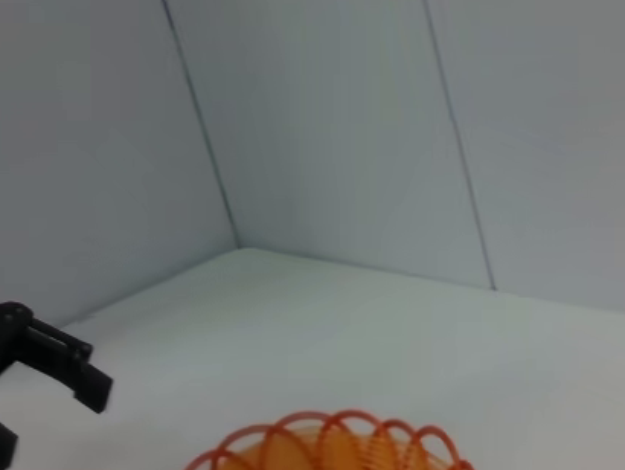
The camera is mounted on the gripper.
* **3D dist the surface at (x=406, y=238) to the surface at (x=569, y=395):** 10.1in
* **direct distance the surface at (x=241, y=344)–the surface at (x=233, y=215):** 11.3in
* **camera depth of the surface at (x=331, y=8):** 28.4in
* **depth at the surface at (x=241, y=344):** 29.5in
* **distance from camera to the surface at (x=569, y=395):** 21.2in
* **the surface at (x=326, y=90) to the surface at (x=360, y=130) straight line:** 1.9in
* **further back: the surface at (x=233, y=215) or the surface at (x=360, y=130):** the surface at (x=233, y=215)
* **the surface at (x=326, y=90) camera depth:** 30.4in
